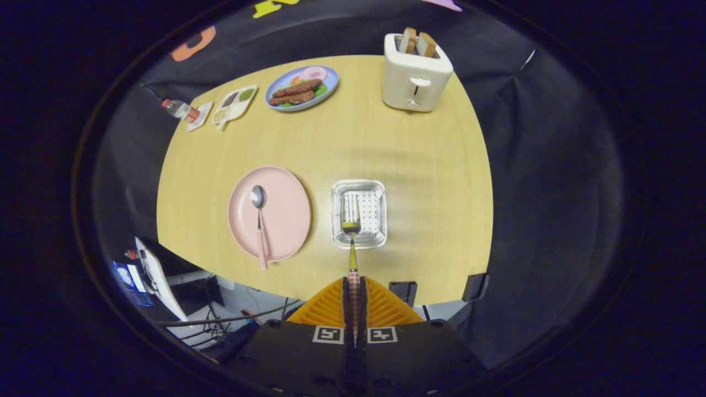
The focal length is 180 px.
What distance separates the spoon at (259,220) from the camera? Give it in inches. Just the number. 13.1
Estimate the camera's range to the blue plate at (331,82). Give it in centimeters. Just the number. 35.4
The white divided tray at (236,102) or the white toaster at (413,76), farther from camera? white divided tray
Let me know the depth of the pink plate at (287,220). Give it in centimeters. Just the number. 33.4
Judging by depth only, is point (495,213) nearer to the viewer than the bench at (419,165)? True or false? false
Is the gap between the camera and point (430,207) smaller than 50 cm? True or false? true
